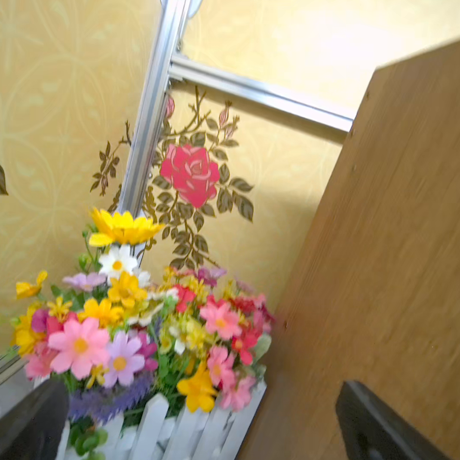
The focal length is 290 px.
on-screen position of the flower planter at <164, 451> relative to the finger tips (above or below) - Below.
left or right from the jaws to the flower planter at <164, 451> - Left.
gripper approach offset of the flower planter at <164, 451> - 0.091 m.
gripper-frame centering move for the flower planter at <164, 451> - Left by 0.030 m, then down by 0.203 m.
